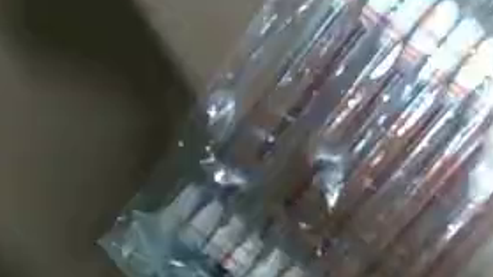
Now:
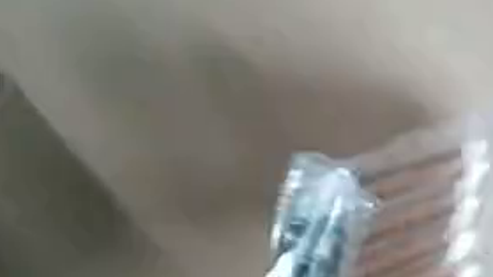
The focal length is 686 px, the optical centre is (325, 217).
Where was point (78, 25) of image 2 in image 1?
out of view
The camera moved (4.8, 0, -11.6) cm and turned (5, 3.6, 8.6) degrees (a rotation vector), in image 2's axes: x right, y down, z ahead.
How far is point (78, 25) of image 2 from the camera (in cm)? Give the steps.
Match in image 1: out of view, so can't triangulate
Depth: about 26.0 cm
